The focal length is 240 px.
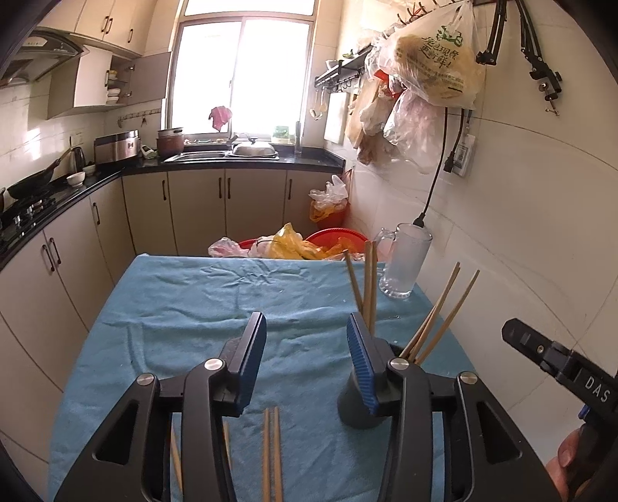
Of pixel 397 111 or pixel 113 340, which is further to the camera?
pixel 397 111

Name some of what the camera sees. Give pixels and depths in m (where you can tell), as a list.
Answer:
- wok [33,182]
- clear glass mug [404,260]
- blue cloth [185,309]: 0.385 m

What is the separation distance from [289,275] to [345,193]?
0.805 m

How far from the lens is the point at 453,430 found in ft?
0.170

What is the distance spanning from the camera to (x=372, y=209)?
1.022 meters

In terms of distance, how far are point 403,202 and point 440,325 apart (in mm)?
496

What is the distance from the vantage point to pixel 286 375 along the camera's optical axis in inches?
12.25

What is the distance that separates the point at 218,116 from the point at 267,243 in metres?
1.140

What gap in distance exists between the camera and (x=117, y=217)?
1.122 m

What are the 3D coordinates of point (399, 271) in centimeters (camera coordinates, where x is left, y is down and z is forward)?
(-19.4, 3.0, 47.6)

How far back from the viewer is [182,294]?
414 mm

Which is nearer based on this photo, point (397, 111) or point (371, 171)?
point (397, 111)

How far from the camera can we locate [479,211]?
457mm

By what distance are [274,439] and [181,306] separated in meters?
0.284

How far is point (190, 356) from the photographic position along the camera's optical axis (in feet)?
1.008

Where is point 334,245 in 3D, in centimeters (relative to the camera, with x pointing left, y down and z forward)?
(-11.3, -4.8, 97.7)

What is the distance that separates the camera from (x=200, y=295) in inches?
16.60

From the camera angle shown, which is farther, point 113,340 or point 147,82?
point 147,82
